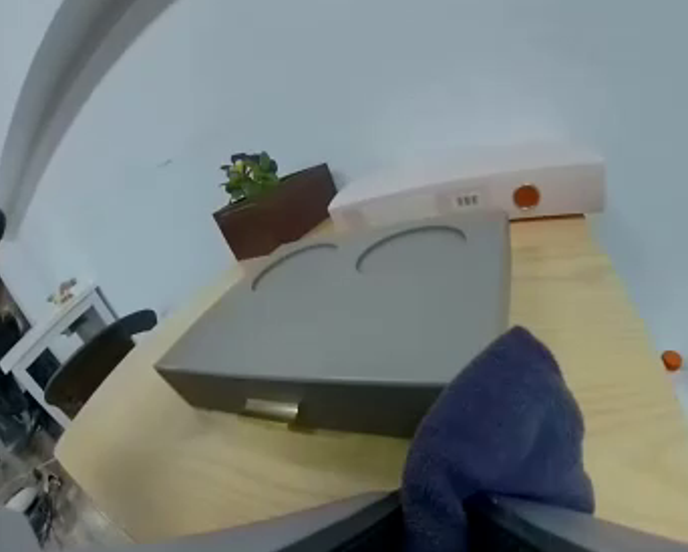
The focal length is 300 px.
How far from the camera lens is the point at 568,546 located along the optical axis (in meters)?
0.039

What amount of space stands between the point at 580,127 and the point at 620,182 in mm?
119

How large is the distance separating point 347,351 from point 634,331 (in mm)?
172

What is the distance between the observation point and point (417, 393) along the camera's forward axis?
0.363 feet

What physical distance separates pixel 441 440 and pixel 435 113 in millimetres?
548

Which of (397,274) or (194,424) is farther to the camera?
(194,424)

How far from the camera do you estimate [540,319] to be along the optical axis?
171mm

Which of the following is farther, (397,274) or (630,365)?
(397,274)

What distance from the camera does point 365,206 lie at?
1.233 feet

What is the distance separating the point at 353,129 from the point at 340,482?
587 millimetres

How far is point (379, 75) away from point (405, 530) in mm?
616

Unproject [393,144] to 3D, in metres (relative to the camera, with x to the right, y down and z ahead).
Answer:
(0.081, -0.246, 0.561)

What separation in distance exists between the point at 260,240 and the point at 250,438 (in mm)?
392

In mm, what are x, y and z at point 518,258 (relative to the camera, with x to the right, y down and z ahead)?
(152, -21, 245)

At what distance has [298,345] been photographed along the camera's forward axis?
0.540 feet

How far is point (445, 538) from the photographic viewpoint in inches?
2.70

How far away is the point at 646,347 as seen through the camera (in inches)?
4.47

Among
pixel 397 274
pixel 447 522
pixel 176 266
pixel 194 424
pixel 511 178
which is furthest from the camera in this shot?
pixel 176 266

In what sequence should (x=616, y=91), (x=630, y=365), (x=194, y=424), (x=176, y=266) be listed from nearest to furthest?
(x=630, y=365) < (x=194, y=424) < (x=616, y=91) < (x=176, y=266)

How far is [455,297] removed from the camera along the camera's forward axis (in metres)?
0.145

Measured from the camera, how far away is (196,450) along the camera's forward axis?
199 millimetres

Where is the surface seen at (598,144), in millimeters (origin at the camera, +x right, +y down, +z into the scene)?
(391, -244, 383)
